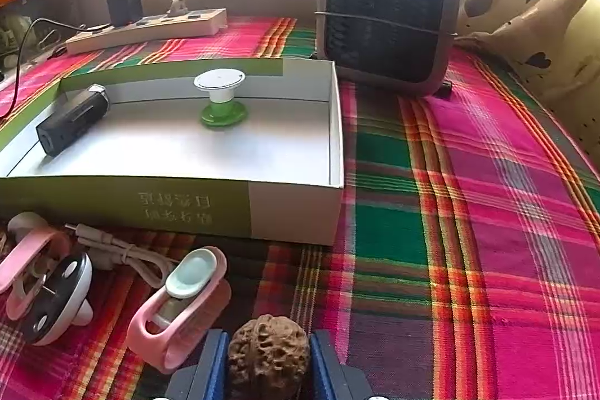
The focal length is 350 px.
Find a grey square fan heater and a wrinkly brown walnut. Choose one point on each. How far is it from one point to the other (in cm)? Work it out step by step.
Grey square fan heater: at (387, 0), depth ≈ 20.4 cm
Wrinkly brown walnut: at (268, 354), depth ≈ 10.4 cm
Offset in the image plane ≈ 24.4 cm
Depth offset = 20.4 − 10.4 = 10.0 cm
Straight-line distance = √(offset in the image plane² + depth offset²) = √(24.4² + 10.0²) = 26.4 cm
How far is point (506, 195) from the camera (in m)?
0.183
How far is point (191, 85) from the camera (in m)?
0.247
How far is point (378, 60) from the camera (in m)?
0.242
